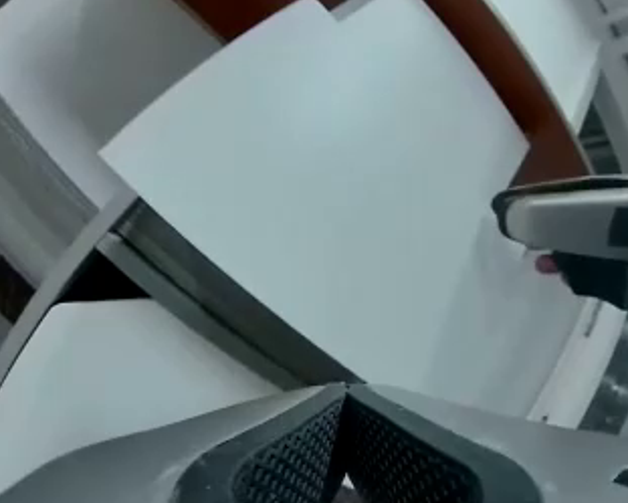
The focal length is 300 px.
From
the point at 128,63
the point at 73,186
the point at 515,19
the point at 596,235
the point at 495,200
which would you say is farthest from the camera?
the point at 515,19

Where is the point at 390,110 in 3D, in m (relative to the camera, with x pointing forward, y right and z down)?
(0.203, 0.054, -0.102)

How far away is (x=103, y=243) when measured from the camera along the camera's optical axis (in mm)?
166

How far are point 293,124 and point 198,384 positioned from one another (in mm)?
181

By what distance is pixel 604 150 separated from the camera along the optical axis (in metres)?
1.58

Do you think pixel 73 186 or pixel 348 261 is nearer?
pixel 348 261

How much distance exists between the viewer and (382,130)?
0.20 m

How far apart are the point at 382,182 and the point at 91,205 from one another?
391 mm

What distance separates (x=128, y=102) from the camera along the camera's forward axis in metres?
0.49

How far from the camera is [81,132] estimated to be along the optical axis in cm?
46.9

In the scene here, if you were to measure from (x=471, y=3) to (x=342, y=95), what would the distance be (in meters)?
0.17

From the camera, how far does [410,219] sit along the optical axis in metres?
0.21

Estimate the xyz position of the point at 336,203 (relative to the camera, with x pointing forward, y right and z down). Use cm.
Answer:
(19.8, 1.4, -3.2)

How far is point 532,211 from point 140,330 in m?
0.24

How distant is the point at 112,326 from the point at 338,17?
26.5 centimetres

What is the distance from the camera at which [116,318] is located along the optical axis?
0.18 metres

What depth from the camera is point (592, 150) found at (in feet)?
5.55

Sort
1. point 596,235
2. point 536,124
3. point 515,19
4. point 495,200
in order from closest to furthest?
point 596,235 → point 495,200 → point 536,124 → point 515,19

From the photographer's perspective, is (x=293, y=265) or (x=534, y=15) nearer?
(x=293, y=265)

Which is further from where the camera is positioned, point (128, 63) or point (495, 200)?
point (128, 63)

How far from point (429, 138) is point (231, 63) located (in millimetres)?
150

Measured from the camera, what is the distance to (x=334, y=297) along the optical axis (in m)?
0.20

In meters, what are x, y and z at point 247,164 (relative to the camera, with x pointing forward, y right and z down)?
(0.179, -0.041, -0.052)
